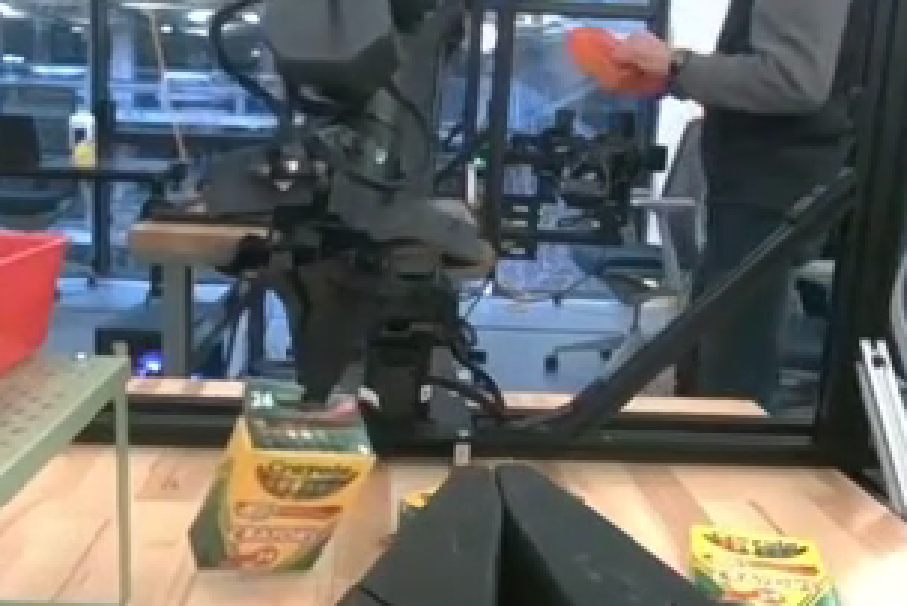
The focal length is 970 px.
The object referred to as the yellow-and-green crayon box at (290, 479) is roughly 99 millimetres long.
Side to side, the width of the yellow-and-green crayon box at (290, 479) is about 70 millimetres.
